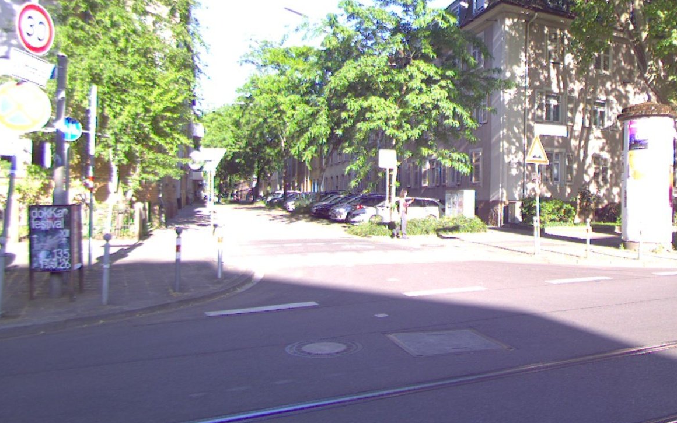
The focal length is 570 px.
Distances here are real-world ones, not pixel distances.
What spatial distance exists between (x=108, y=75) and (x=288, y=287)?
36.6 ft

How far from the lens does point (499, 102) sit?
26.6 m

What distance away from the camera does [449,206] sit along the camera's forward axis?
25.2 meters

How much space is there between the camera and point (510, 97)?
26.5 meters

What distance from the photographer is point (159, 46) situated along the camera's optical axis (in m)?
18.1

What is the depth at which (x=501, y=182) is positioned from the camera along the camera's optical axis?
2659 centimetres

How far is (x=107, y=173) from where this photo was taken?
67.2ft

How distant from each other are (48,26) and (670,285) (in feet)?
32.6

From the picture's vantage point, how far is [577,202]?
26365 mm

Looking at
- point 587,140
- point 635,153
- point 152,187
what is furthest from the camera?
point 587,140

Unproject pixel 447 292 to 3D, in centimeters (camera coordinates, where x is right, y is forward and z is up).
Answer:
(170, 879, -120)

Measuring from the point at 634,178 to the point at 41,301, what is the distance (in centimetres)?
1456

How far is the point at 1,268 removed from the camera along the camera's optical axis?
1165 centimetres

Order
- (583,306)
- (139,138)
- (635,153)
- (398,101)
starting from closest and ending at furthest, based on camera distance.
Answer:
1. (583,306)
2. (635,153)
3. (139,138)
4. (398,101)

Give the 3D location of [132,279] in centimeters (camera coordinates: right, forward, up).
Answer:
(-332, 1005, -105)

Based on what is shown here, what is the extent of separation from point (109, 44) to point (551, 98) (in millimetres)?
20161

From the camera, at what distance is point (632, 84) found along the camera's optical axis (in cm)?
2980

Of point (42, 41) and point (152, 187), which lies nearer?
point (42, 41)

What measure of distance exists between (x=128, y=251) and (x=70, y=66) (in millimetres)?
5737

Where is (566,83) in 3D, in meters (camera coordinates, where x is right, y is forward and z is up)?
(11.67, 27.94, 6.30)

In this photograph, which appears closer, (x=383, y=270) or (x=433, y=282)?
(x=433, y=282)

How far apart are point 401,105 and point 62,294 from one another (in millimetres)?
15456

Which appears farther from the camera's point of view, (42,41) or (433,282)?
(433,282)
